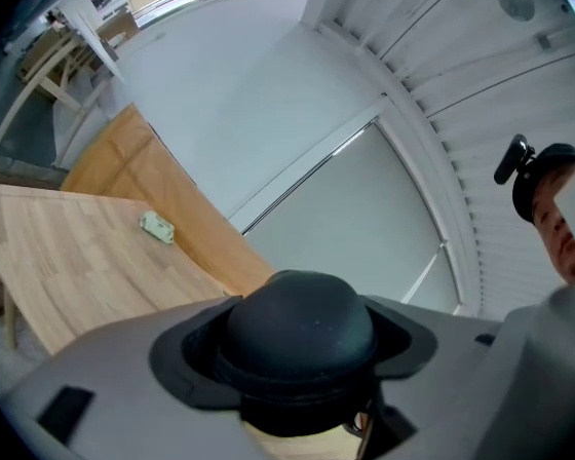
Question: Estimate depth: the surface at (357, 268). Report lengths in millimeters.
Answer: 1195mm.

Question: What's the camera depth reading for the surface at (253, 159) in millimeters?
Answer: 816mm.

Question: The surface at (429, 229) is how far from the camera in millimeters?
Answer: 1379mm.

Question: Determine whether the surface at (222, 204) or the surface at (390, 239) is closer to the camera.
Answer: The surface at (222, 204).

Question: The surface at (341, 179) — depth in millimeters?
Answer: 1115mm.

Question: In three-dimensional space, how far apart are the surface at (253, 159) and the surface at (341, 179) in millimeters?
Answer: 681mm.

